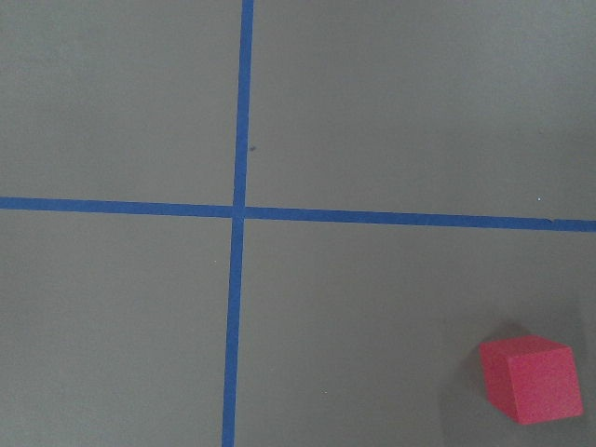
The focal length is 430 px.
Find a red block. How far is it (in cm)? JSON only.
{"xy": [531, 374], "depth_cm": 31.2}
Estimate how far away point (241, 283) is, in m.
0.363
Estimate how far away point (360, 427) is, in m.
0.359
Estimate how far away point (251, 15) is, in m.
0.376
